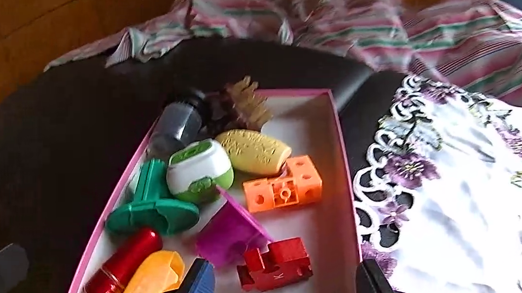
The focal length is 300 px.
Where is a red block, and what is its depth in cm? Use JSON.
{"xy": [276, 266], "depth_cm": 17.5}
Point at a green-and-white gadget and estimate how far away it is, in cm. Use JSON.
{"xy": [198, 172], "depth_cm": 20.9}
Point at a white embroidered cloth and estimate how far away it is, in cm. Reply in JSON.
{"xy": [510, 208], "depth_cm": 24.1}
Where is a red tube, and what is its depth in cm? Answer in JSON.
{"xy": [124, 274], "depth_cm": 17.7}
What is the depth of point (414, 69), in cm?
56.7
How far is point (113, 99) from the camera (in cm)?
42.5
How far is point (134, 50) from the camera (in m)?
0.54
